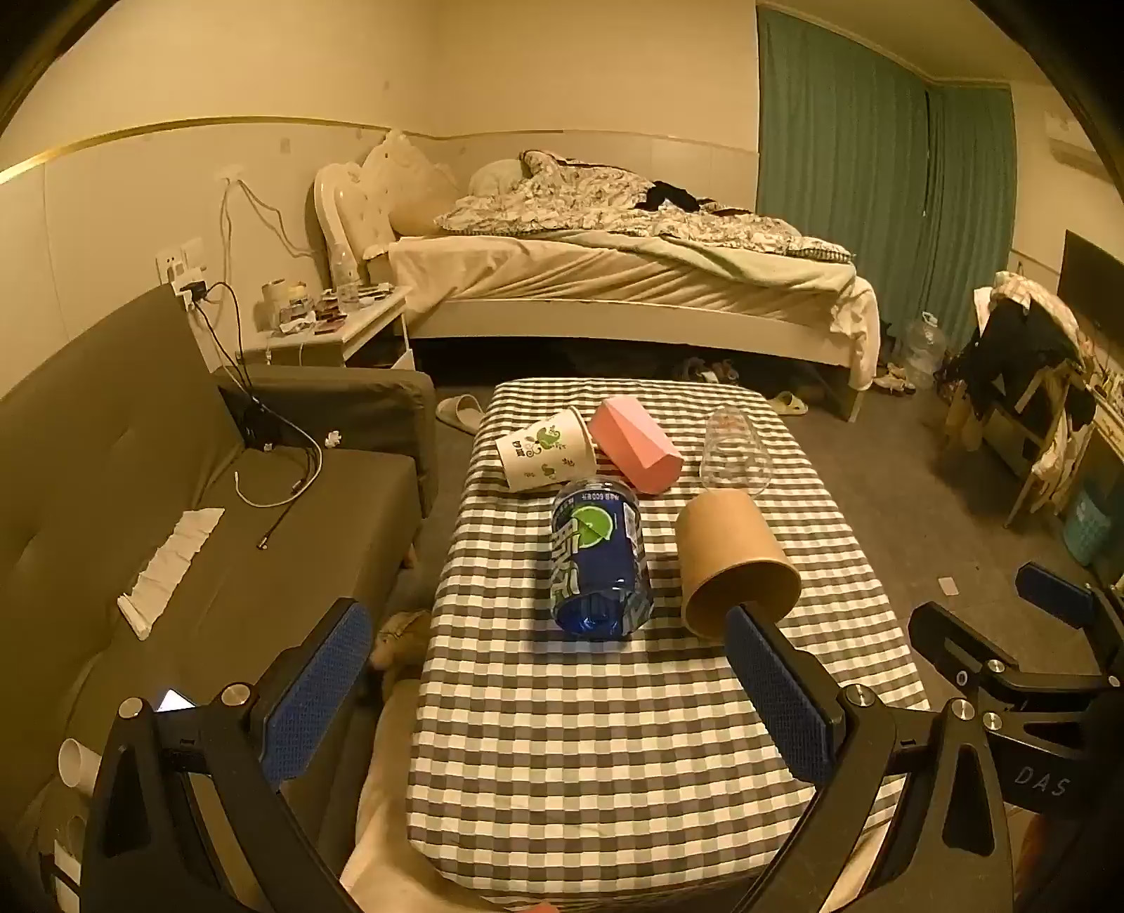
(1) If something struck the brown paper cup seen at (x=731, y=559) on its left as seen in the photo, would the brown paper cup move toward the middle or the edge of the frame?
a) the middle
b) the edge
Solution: b
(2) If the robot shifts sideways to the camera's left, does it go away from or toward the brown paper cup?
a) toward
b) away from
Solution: b
